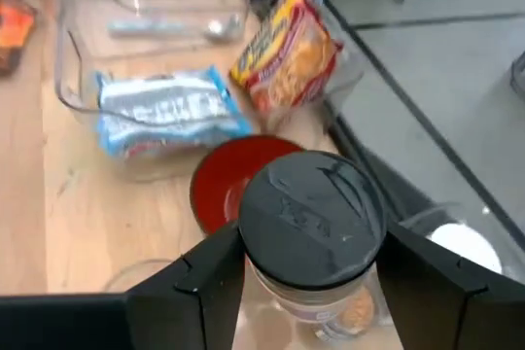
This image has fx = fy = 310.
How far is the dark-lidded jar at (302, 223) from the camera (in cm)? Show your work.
Actual size ≈ 4.3 cm
Edge pixels: (251, 181), (365, 275)
Size in pixels = √((365 − 251)² + (275 − 181)²) = 148 px
Depth = focal length × actual size / size in pixels = 310 × 4.3 / 148 = 9.0 cm
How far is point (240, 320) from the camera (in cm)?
25.2
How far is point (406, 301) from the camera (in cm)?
8.0
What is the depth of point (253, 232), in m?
0.09
